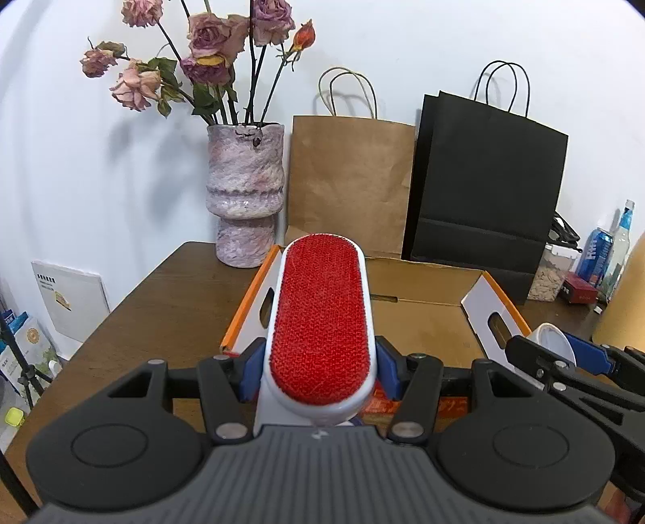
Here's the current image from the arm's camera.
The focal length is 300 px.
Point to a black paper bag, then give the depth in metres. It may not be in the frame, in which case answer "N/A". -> (x=484, y=194), 0.41 m
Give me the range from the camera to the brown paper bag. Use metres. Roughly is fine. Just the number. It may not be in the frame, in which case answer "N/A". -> 0.47
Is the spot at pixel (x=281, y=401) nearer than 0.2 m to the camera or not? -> yes
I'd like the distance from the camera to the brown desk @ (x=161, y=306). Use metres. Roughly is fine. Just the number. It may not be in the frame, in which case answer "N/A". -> 0.39
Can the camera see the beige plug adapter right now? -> no
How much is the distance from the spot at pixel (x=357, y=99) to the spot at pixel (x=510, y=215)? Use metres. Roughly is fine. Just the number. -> 0.33
